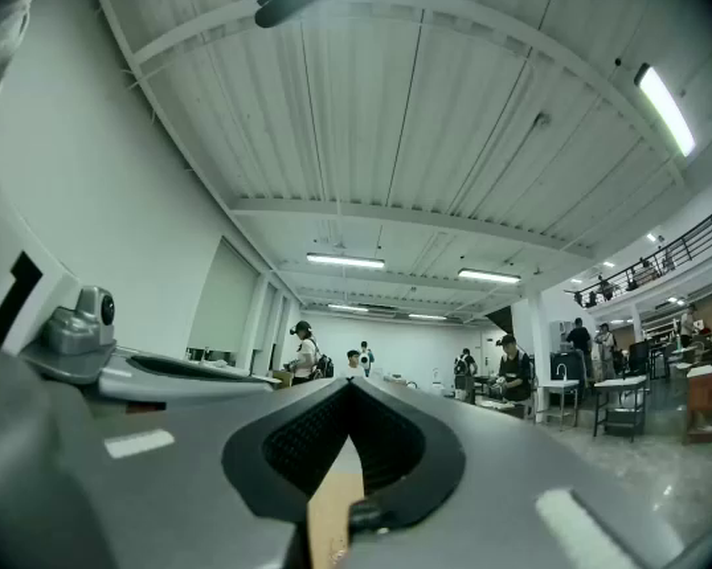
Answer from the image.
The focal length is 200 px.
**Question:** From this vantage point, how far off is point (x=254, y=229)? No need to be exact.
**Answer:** Around 9 ft.

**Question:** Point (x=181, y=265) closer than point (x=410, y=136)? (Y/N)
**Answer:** N.

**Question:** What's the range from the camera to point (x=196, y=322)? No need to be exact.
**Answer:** Around 7 ft.

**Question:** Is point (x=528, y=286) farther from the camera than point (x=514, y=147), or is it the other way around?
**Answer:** Point (x=528, y=286).

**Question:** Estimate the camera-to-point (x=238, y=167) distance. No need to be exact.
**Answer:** Around 5 ft.

